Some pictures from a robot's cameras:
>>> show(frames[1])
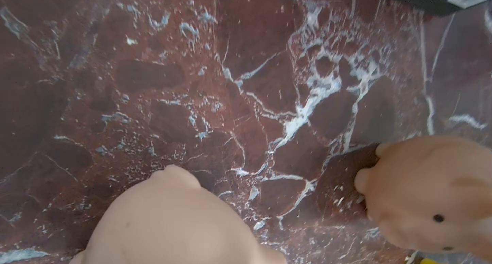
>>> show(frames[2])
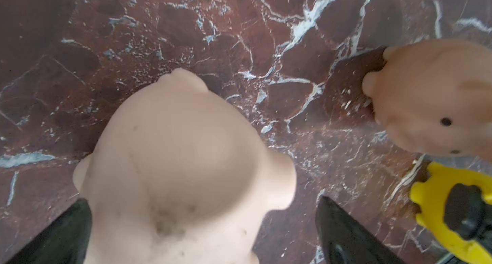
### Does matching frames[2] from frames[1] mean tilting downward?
yes

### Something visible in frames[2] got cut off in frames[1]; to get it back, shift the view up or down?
down

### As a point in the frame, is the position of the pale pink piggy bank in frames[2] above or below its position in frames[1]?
above

